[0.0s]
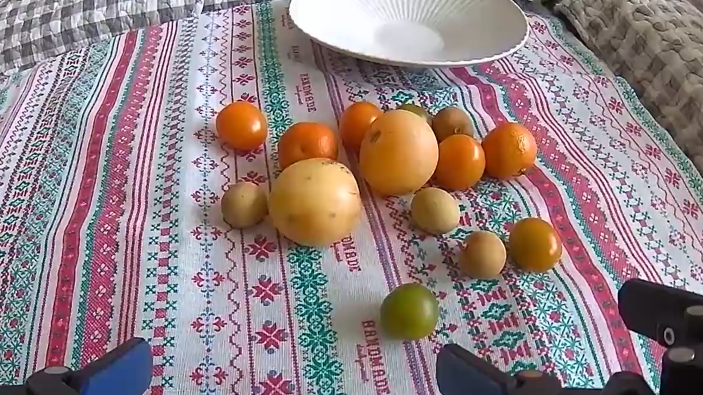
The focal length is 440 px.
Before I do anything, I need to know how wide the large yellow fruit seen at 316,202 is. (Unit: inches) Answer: approx. 2.0 inches
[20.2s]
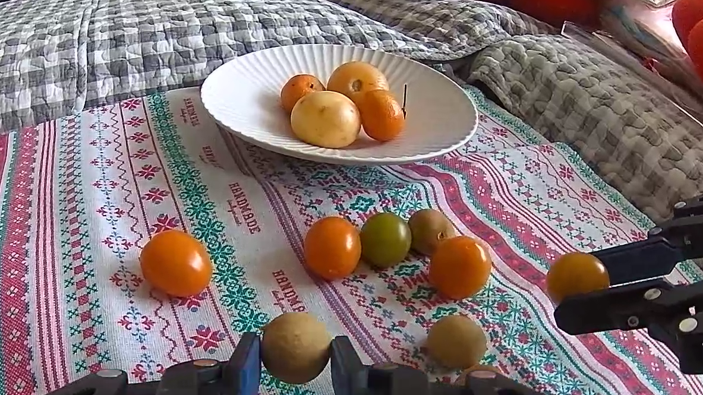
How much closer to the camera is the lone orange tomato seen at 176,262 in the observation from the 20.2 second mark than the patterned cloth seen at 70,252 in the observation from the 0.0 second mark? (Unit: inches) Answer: 2.0 inches
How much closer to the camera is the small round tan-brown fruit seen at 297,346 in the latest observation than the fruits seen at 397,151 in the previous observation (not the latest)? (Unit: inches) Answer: 3.9 inches
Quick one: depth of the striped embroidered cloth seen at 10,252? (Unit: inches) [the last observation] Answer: approx. 9.1 inches
